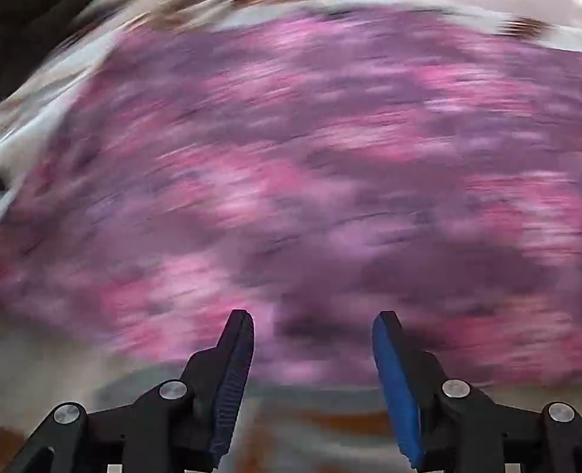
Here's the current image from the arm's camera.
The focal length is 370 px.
Find out if the spot at (x=512, y=263) is farther than 9 centimetres from the camera
(A) No
(B) Yes
=> (B)
Camera-to-spot at (x=91, y=439) range?
(A) 7 centimetres
(B) 3 centimetres
(C) 2 centimetres
=> (A)
For this image, determine the depth of the spot at (x=373, y=280).
(A) 21 centimetres
(B) 30 centimetres
(C) 15 centimetres
=> (C)
Please compare the spot at (x=30, y=424) and the spot at (x=481, y=443) and say which is nearer to the camera.
(A) the spot at (x=481, y=443)
(B) the spot at (x=30, y=424)
=> (A)
How far is the spot at (x=45, y=88) located from the spot at (x=81, y=161)?
(A) 42 centimetres
(B) 20 centimetres
=> (B)
